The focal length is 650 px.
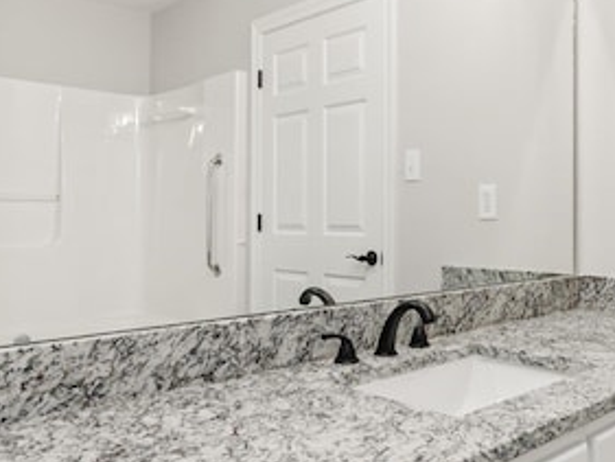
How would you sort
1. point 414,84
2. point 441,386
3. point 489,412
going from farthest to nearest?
point 414,84
point 441,386
point 489,412

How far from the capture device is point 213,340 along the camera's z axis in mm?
1216

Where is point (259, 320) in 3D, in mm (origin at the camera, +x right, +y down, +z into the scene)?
(-81, 170, 1281)

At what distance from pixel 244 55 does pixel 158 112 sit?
23 centimetres

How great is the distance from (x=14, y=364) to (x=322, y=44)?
2.85 feet

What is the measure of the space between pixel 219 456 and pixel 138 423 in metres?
0.20

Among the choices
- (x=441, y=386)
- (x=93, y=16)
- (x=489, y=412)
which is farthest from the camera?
(x=441, y=386)

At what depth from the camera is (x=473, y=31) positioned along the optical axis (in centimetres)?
176

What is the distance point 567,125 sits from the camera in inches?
76.0

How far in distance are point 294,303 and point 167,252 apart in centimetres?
29

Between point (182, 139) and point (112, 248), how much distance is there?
0.77 feet

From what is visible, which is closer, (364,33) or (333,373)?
(333,373)

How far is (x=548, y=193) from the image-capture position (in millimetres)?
1890

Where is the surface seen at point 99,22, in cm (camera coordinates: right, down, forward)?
(-33, -34, 115)

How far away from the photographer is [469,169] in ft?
5.74

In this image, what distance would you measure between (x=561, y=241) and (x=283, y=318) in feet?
3.36

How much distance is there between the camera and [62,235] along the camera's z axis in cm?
112

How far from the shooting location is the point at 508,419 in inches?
35.5

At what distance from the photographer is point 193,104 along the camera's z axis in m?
1.25

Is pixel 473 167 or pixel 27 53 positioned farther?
pixel 473 167

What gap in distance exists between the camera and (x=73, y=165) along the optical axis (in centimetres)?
113

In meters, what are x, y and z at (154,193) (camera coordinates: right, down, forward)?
(-0.25, -0.07, 1.21)

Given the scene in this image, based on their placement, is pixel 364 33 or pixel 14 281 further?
pixel 364 33
